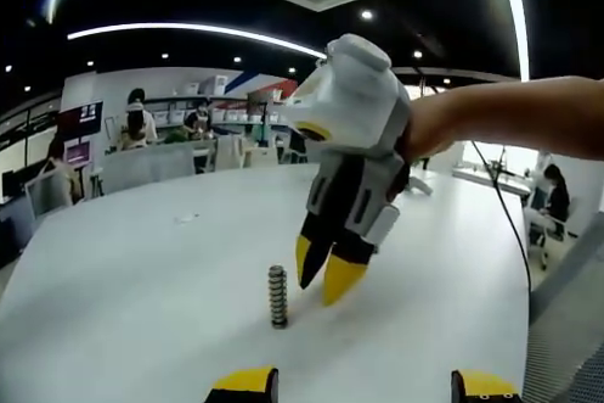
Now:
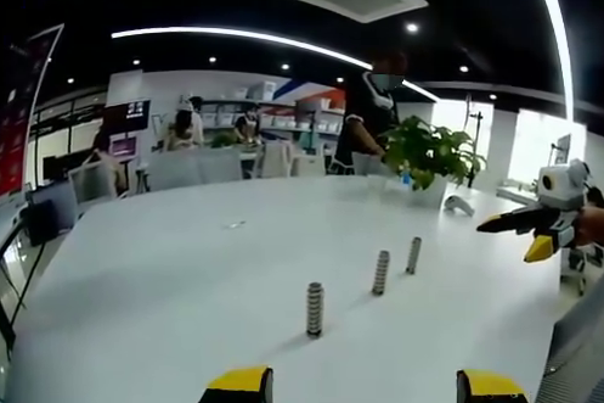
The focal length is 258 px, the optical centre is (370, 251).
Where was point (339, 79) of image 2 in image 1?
[291, 70]
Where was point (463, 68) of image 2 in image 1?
[417, 54]
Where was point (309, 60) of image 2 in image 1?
[261, 51]
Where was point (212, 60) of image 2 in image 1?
[164, 56]
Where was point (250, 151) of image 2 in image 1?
[203, 147]
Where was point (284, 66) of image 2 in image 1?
[237, 59]
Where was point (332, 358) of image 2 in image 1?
[302, 349]
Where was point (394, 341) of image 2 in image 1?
[365, 325]
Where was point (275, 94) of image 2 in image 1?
[226, 88]
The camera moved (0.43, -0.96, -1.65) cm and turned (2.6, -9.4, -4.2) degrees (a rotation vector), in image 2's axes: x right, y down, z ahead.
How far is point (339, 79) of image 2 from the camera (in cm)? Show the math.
Match in image 1: (291, 70)
Lens distortion: too large to triangulate
Depth ~ 474.6 cm
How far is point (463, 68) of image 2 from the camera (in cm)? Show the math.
Match in image 1: (417, 54)
Lens distortion: too large to triangulate
Depth ~ 369.9 cm
